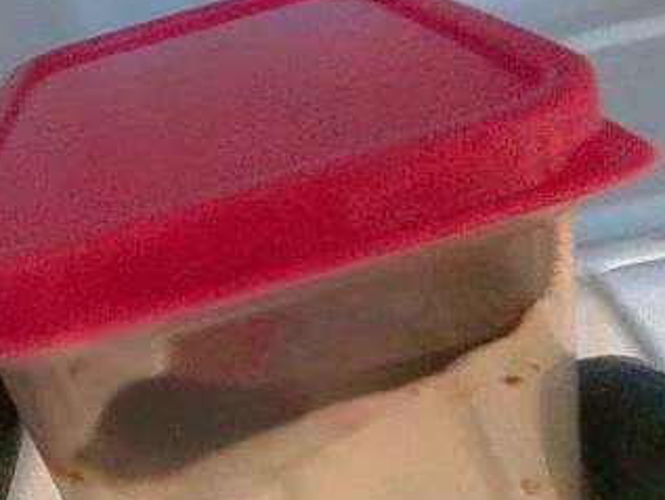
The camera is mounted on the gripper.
For this image, determine the depth of the spot at (378, 368). (in cm)
7.8
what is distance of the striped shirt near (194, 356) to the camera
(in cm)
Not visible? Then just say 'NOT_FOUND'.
NOT_FOUND
Estimate the real-world distance between the spot at (624, 421) and the spot at (378, 494). (in cm)
2.5
Give a pixel on the red lid, and its distance along the optical axis in cm. Not visible? Then just say 'NOT_FOUND'.
(261, 141), 8.1 cm
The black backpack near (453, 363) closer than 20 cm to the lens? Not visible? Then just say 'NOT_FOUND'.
NOT_FOUND
